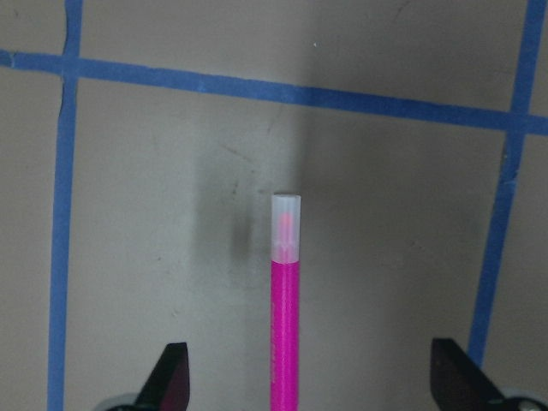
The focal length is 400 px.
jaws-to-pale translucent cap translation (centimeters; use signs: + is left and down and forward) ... [+1, -5, +4]
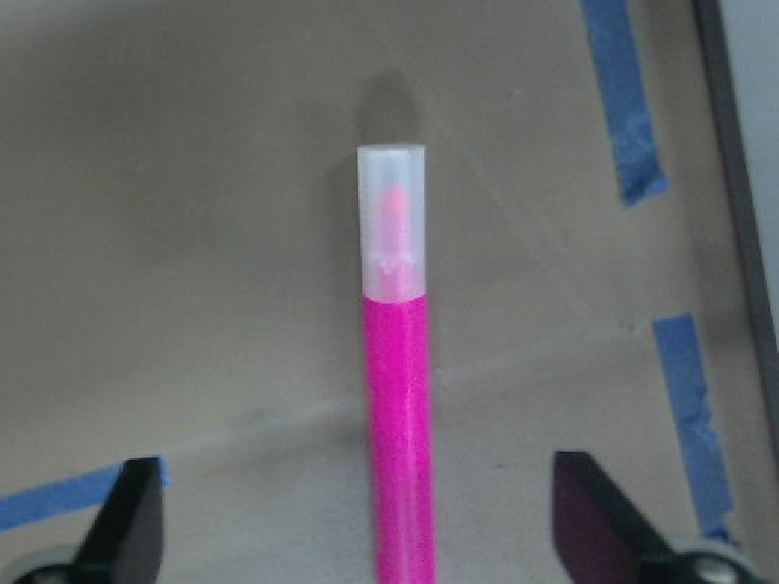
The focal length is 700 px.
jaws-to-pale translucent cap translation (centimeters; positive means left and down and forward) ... [-1, -7, +3]
